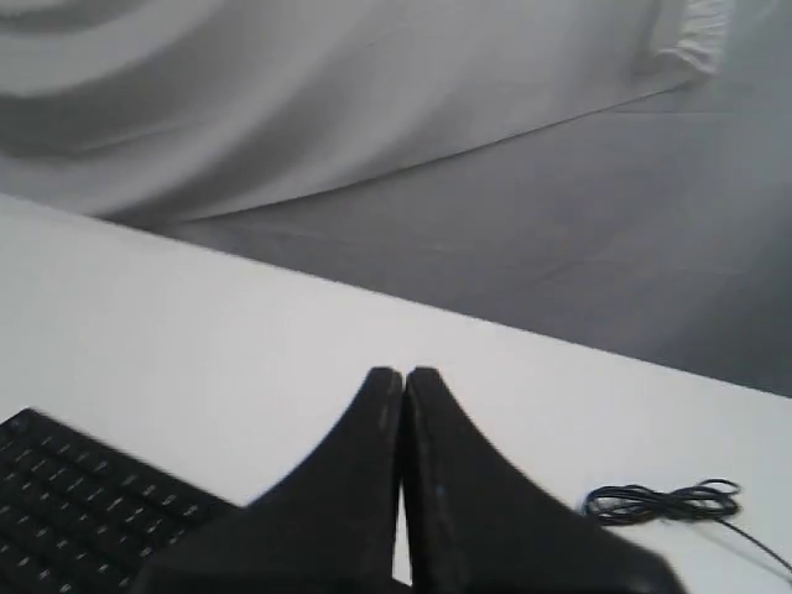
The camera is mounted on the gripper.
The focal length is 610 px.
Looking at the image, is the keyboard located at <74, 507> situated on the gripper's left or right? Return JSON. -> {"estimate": "left"}
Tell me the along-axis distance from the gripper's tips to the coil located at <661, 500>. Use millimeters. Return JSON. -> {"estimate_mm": 268}
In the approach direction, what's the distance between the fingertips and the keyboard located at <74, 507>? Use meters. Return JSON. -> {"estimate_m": 0.232}
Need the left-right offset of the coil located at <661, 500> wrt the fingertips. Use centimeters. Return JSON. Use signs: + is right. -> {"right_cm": 20.0}
